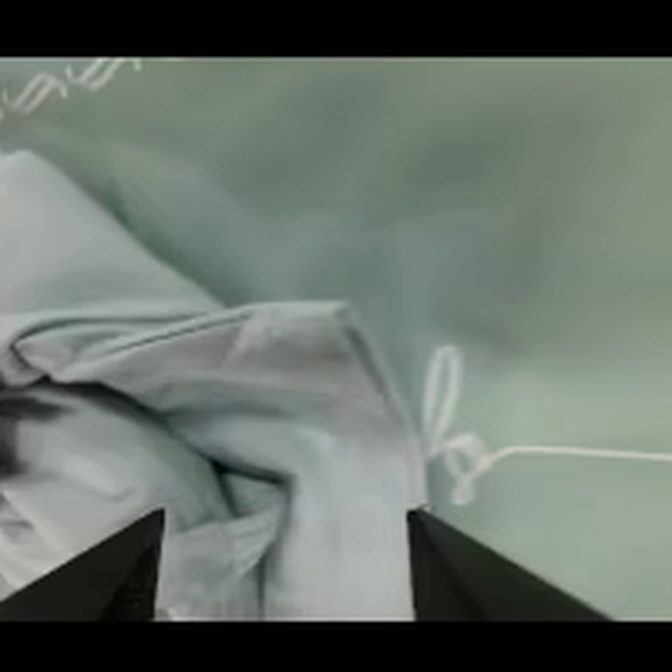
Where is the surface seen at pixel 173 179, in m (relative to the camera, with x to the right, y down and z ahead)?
(-0.050, -0.048, 0.237)

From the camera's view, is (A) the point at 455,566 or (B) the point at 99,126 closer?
(A) the point at 455,566

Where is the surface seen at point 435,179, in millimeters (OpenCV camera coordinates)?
(24, -37, 190)

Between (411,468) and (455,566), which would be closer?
(455,566)

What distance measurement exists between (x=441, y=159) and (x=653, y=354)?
0.214 feet

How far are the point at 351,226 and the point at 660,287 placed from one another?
7.7 cm

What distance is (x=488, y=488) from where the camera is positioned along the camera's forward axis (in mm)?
213

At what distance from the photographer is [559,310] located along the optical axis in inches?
7.29

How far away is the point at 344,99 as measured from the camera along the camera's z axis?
0.196 meters

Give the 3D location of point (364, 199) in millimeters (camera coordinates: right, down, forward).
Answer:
(7, -35, 203)

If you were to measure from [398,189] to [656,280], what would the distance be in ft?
0.208

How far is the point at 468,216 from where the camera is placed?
18.9cm

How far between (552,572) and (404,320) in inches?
3.12

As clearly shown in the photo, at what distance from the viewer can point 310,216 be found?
214mm

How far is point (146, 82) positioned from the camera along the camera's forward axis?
0.754 ft

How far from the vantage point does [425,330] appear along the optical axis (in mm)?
207

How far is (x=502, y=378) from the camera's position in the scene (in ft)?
0.654

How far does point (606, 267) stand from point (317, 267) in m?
0.078

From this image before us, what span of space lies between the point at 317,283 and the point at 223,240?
0.035m

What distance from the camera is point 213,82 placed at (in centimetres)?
21.6
